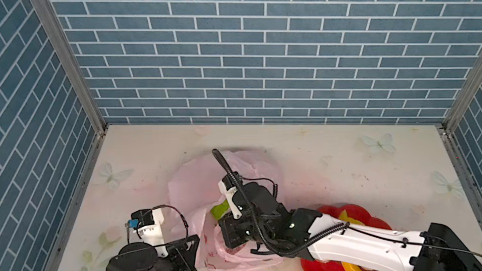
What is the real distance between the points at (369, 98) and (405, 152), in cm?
21.0
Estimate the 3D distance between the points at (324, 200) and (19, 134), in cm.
78.9
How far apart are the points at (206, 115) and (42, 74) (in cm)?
49.0
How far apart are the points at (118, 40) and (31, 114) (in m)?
0.301
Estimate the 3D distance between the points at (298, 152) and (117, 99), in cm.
60.8
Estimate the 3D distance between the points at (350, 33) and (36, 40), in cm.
82.1
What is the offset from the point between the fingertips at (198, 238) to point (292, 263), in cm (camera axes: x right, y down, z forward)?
20.5, 10.3, 18.2
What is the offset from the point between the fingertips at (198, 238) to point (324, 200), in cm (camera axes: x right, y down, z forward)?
30.6, -4.3, 30.6
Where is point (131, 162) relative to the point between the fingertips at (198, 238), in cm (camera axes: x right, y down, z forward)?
-27.2, -14.9, 38.9
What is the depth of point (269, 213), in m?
0.651
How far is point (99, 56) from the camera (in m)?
1.067
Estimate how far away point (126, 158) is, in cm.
114.3
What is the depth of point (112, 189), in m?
1.073
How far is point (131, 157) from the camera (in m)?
1.151
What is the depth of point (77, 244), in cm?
96.8
